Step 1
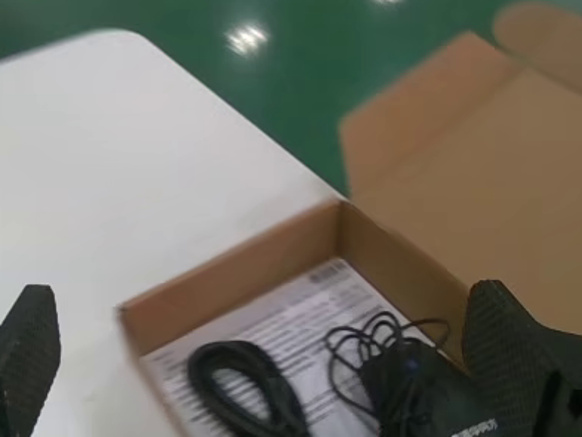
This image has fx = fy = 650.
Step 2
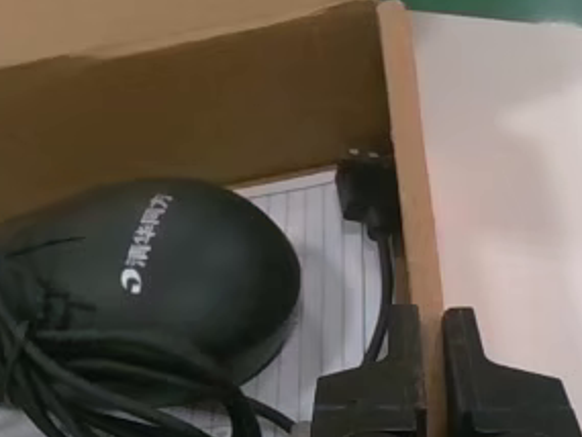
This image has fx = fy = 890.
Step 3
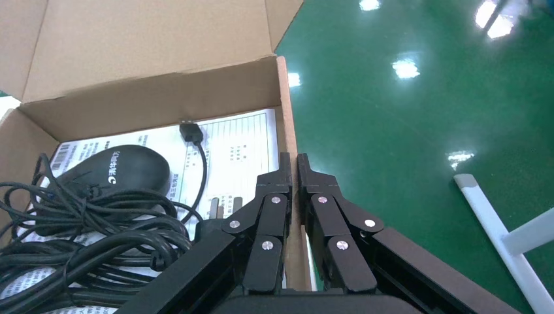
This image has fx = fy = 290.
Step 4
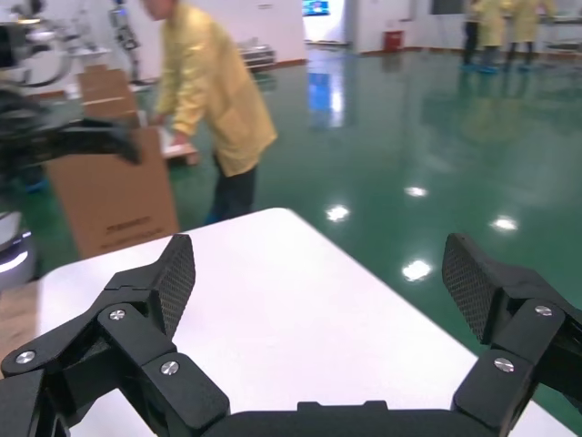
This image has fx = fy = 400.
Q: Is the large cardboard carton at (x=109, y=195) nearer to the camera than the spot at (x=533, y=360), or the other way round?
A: The spot at (x=533, y=360).
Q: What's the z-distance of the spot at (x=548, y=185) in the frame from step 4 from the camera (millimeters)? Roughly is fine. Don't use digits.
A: Two thousand four hundred seven millimetres.
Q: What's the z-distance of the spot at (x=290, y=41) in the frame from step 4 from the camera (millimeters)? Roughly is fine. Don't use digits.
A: Six thousand thirty-five millimetres.
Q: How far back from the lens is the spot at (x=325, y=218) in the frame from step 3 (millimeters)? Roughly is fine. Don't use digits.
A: One hundred millimetres.
